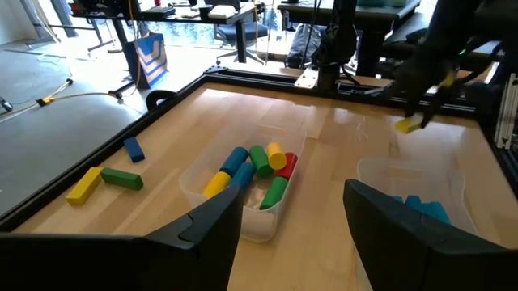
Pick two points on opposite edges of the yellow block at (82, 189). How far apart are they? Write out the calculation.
Real size ≈ 7.7 cm
Endpoints: (71, 204), (101, 167)
Apparent size = √((101 - 71)² + (204 - 167)²) = 48 px
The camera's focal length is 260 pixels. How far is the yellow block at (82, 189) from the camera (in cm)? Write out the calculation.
Distance = focal length × real size / apparent size = 260 × 7.7 / 48 = 41.7 cm
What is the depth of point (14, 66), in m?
3.38
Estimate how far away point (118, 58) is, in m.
3.61
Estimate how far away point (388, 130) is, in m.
0.58
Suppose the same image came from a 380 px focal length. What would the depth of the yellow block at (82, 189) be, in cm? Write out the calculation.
Distance = focal length × real size / apparent size = 380 × 7.7 / 48 = 61.0 cm
